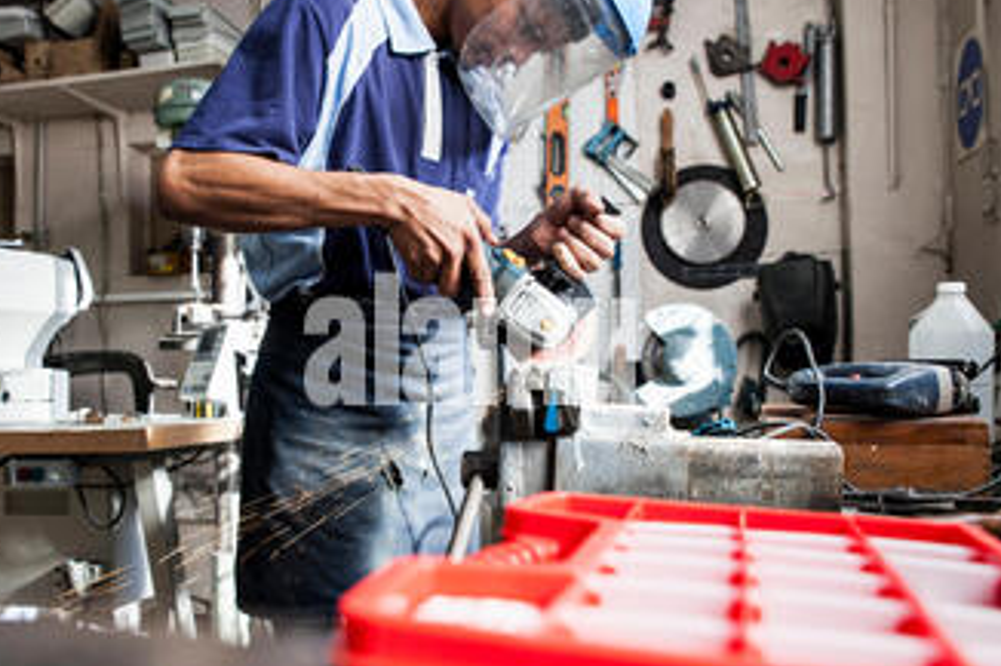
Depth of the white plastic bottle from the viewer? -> 179 centimetres.
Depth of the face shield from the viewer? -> 123 centimetres.
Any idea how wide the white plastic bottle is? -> 16 centimetres.
